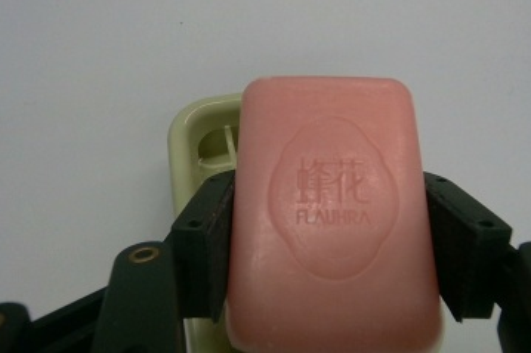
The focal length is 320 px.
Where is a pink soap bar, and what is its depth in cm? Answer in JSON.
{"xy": [335, 285], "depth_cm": 7.3}
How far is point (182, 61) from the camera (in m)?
0.193
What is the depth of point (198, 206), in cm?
7.8
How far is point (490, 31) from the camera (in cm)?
22.1
